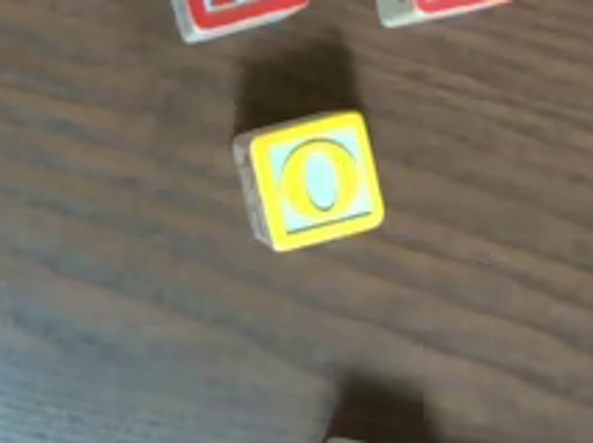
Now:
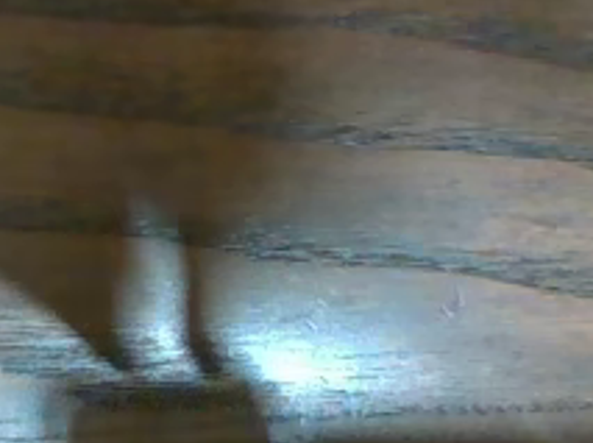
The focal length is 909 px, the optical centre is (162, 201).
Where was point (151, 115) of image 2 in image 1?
[403, 283]
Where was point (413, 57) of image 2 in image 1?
[499, 282]
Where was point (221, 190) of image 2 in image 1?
[421, 318]
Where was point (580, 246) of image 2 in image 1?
[549, 369]
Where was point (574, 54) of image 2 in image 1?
[555, 293]
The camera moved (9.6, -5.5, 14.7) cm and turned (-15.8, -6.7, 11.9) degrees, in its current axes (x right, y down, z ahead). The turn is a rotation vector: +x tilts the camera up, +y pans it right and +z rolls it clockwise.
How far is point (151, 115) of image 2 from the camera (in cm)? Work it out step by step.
In image 1: (403, 283)
Lens distortion: small
Corrected for the turn = (403, 283) rotated by (15.8, 6.7, -11.9) degrees = (513, -37)
Shift in x = 513 - 151 = 362 px
Pixels from centre = 513 - 162 = 351 px
Depth = (focal length * move right - pixels from centre * move ahead) / shift = (909 * 9.6 - 351 * 14.7) / 362 = (8726.4 - 5159.7) / 362 = 3566.7 / 362 = 9.9 cm
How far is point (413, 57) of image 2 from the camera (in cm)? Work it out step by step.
In image 1: (499, 282)
Lens distortion: small
Corrected for the turn = (499, 282) rotated by (15.8, 6.7, -11.9) degrees = (619, -61)
Shift in x = 619 - 413 = 206 px
Pixels from centre = 619 - 162 = 457 px
Depth = (focal length * move right - pixels from centre * move ahead) / shift = (909 * 9.6 - 457 * 14.7) / 206 = (8726.4 - 6717.9) / 206 = 2008.5 / 206 = 9.8 cm
